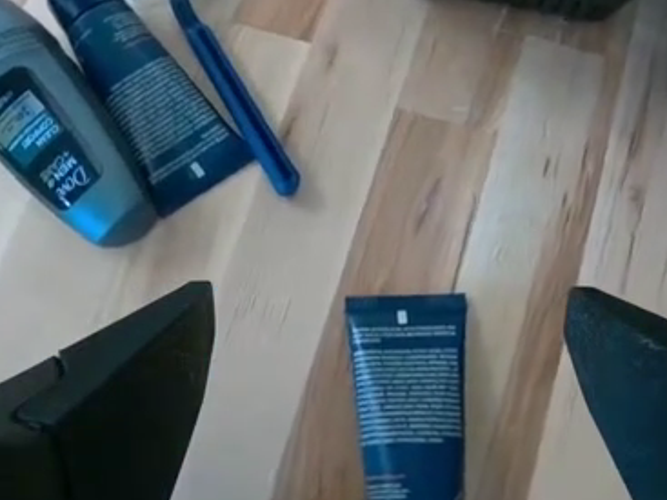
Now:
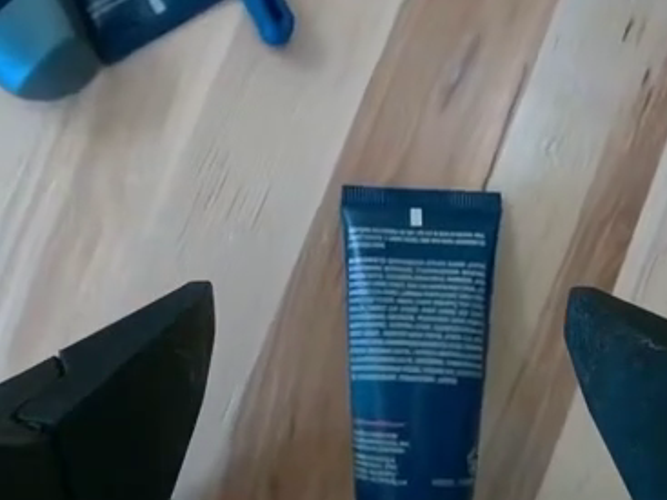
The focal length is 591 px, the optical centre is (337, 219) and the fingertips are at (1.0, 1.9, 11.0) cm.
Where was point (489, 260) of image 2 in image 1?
[460, 346]
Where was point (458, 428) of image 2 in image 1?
[447, 476]
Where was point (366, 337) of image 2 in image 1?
[370, 411]
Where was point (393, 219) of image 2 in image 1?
[385, 319]
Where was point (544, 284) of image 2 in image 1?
[504, 363]
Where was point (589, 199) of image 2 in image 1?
[532, 293]
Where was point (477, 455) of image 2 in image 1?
out of view
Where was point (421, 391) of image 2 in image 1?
[416, 449]
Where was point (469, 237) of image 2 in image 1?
[443, 329]
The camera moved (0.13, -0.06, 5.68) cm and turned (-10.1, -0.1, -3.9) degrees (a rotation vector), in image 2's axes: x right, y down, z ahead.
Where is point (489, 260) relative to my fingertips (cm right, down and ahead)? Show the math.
Match in image 1: (460, 346)
Lens distortion: small
Corrected for the turn = (460, 346) rotated by (10.1, 0.1, 3.9) degrees = (453, 248)
Parallax in x = 453 - 489 = -36 px
Pixels from centre = 453 - 337 = 116 px
Depth = (focal length * move right - pixels from centre * move ahead) / parallax = (591 * 0.13 - 116 * 5.68) / (-36) = (76.83 - 658.88) / (-36) = -582.05 / (-36) = 16.2 cm
Right of the camera = (x - centre x) * depth / focal length = (489 - 337) * 16.2 / 591 = 4.2 cm
Down from the camera = (y - centre y) * depth / focal length = (260 - 219) * 16.2 / 591 = 1.1 cm
Offset = (right, down, depth) - fingertips = (4.2, 1.1, 16.2) - (1.0, 1.9, 11.0) = (3.2, -0.8, 5.2) cm
Between the fingers? no
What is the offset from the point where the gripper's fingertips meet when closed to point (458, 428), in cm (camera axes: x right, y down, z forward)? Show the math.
Match in image 1: (447, 476)
Lens distortion: small
Corrected for the turn = (447, 476) rotated by (10.1, 0.1, 3.9) degrees = (428, 366)
Parallax in y = 366 - 428 = -62 px
Pixels from centre = 366 - 219 = 147 px
Depth = (focal length * move down - pixels from centre * move ahead) / parallax = (591 * (-0.06) - 147 * 5.68) / (-62) = (-35.46 - 834.96) / (-62) = -870.42 / (-62) = 14.0 cm
Right of the camera = (x - centre x) * depth / focal length = (458 - 337) * 14.0 / 591 = 2.9 cm
Down from the camera = (y - centre y) * depth / focal length = (428 - 219) * 14.0 / 591 = 5.0 cm
Offset = (right, down, depth) - fingertips = (2.9, 5.0, 14.0) - (1.0, 1.9, 11.0) = (1.9, 3.1, 3.0) cm
Between the fingers? no
